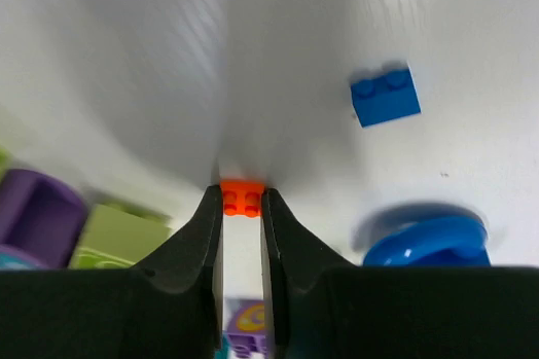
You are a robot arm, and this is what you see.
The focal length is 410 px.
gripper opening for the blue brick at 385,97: 1.5 centimetres
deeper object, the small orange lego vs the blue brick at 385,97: the small orange lego
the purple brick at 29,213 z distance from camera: 14.6 centimetres
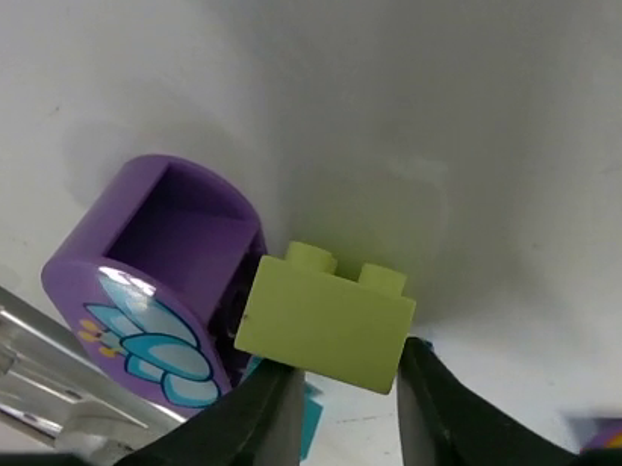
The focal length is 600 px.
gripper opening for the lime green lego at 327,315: 2.0 centimetres
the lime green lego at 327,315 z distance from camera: 12.0 centimetres
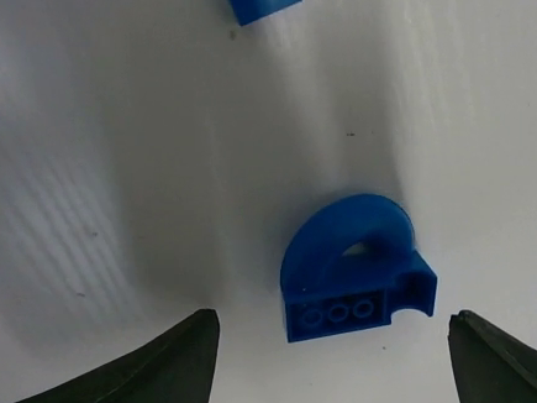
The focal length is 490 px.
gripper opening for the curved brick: 4.5 centimetres
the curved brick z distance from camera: 14.8 centimetres
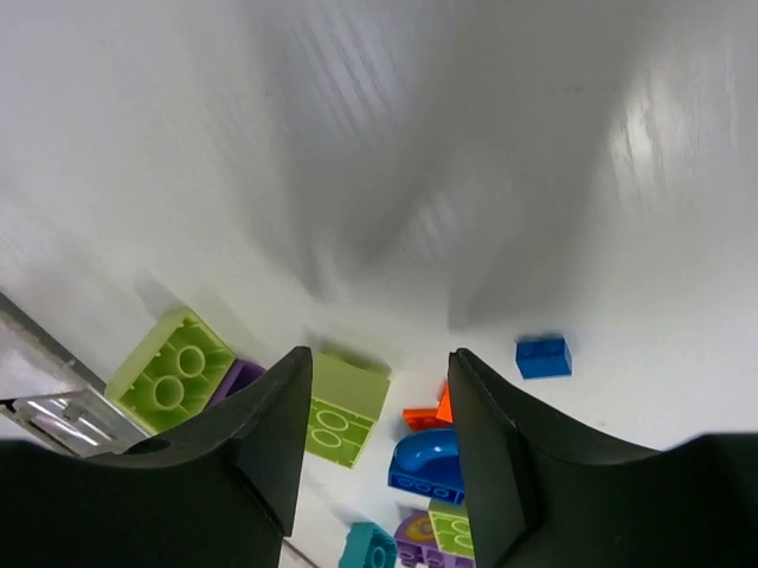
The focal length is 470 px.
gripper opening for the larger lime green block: 4.5 centimetres
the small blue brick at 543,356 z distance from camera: 14.8 centimetres
